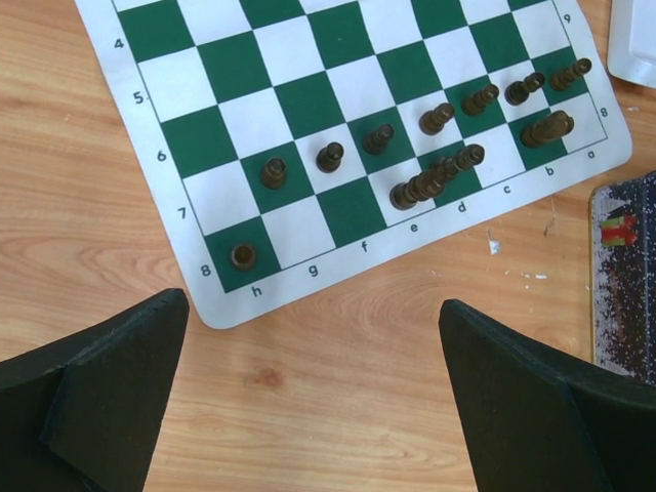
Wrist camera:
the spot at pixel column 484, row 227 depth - 30.6 cm
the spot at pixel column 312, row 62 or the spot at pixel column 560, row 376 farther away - the spot at pixel column 312, row 62
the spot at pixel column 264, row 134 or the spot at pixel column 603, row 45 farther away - the spot at pixel column 603, row 45
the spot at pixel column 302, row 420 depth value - 27.1 cm
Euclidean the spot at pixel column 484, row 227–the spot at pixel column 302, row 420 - 17.5 cm
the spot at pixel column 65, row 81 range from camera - 25.6 cm
